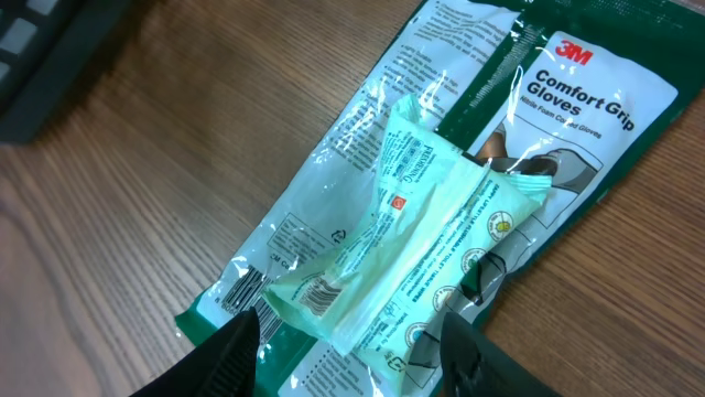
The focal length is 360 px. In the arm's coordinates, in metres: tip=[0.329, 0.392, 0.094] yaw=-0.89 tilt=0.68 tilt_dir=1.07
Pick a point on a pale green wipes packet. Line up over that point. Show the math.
Pale green wipes packet: at (358, 298)
Going straight down, the gripper lands at: (390, 306)
Offset right in the image ~ -0.015 m
Offset up in the image ~ 0.003 m
Image right, in the arm's axes = (cos(yaw), sin(yaw)) = (cos(-0.89), sin(-0.89)) = (0.629, -0.777)
Image up, in the arm's axes = (-sin(yaw), cos(yaw)) = (0.777, 0.629)
Move = offset right * image right + offset up * image up = -0.015 * (0.629, -0.777) + 0.003 * (0.777, 0.629) = (-0.007, 0.014) m
New position = tip + move = (0.329, 0.392) + (-0.007, 0.014) = (0.322, 0.406) m
Length of the move = sqrt((-0.007)**2 + 0.014**2) = 0.016 m
Lined up already (within 0.02 m)? 0.016 < 0.02, so yes
